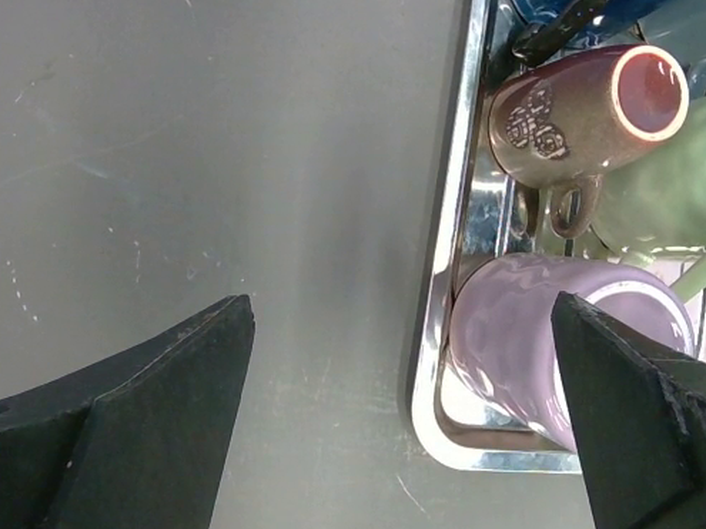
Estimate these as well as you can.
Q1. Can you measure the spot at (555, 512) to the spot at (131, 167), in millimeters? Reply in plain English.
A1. The real-world distance between the spot at (555, 512) and the spot at (131, 167) is approximately 295 millimeters.

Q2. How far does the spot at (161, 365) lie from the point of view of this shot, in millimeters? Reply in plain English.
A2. From where the picture was taken, the spot at (161, 365) is about 100 millimeters away.

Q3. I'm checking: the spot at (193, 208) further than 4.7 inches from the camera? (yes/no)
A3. Yes.

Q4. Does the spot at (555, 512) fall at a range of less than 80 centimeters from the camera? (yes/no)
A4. Yes.

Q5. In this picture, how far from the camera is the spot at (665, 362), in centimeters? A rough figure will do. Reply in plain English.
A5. In this image, the depth of the spot at (665, 362) is roughly 9 centimeters.

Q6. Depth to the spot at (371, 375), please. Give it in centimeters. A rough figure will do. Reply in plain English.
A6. Relative to the camera, the spot at (371, 375) sits at a depth of 29 centimeters.

